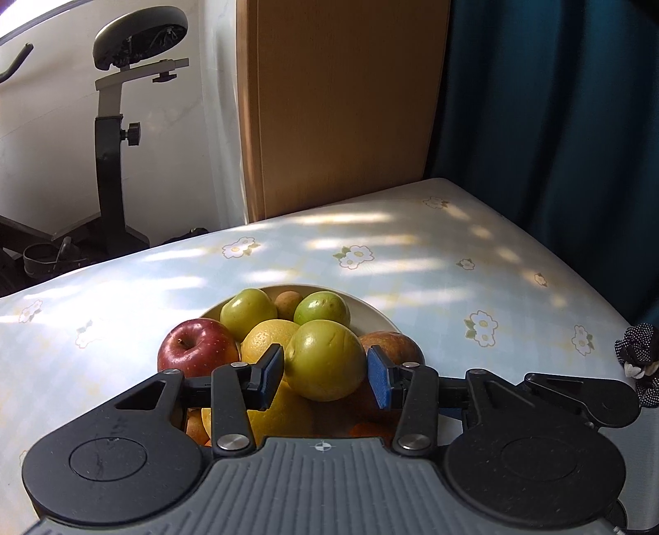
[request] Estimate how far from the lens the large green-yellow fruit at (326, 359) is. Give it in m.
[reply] 0.140
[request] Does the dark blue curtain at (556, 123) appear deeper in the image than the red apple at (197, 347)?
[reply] yes
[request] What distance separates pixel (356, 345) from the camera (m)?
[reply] 0.149
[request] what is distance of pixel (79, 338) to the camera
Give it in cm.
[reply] 24.6
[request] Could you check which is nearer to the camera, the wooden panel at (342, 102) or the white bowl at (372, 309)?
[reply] white bowl
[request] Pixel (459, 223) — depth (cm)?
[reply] 41.9
